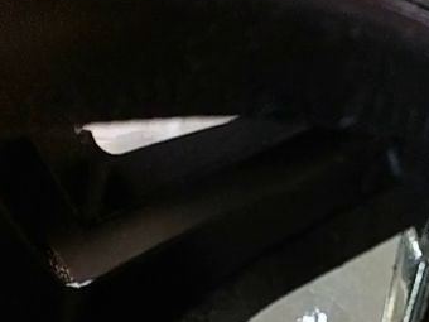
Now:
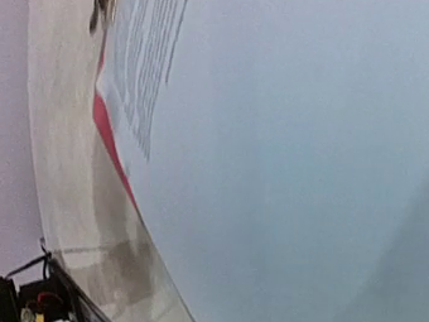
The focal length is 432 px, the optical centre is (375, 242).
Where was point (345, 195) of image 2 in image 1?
out of view
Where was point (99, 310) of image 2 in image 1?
hidden
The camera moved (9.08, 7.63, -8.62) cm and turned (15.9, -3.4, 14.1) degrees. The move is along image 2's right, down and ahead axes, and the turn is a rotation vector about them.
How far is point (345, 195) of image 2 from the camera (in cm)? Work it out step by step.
Same point in image 1: out of view, so can't triangulate
Depth ~ 10.5 cm
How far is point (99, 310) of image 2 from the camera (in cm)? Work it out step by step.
Same point in image 1: hidden, so can't triangulate
Depth ~ 34.4 cm
